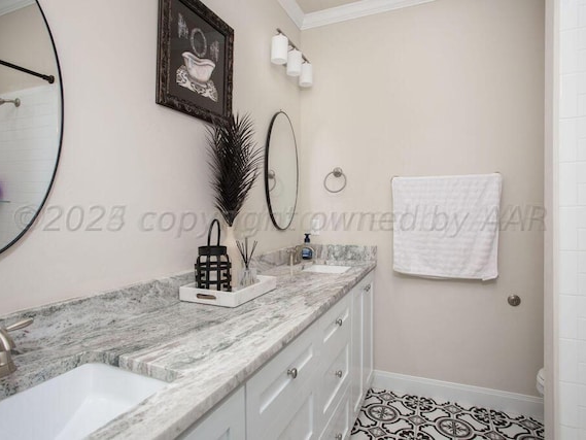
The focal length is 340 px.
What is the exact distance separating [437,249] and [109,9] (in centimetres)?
208

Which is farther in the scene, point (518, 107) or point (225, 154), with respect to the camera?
point (518, 107)

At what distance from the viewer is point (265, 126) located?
2.09 metres

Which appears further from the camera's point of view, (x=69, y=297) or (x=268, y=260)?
(x=268, y=260)

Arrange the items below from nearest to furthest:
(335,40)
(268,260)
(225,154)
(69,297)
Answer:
1. (69,297)
2. (225,154)
3. (268,260)
4. (335,40)

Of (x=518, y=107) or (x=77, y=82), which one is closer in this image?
(x=77, y=82)

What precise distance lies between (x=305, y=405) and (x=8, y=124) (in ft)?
3.86

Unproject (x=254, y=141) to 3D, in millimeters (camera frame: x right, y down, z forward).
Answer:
(-220, -447, 1959)

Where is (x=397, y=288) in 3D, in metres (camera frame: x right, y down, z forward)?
(0.71, 0.46, 2.38)

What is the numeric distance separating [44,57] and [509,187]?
2333 mm

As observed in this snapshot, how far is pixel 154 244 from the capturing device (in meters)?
1.26

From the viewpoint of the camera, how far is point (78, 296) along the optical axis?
3.21 ft

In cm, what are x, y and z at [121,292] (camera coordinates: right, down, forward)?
(-55, 23, 109)

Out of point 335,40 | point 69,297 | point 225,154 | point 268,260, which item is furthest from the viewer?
point 335,40

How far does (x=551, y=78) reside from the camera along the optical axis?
1473mm

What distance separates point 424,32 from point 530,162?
3.51 ft

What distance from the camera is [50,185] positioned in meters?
0.90

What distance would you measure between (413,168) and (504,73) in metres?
0.75

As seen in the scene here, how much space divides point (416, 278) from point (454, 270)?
24 cm

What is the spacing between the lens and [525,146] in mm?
2092

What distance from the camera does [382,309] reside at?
2.42 metres

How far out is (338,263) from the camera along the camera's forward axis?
8.03ft

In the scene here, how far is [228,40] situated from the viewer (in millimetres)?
1665
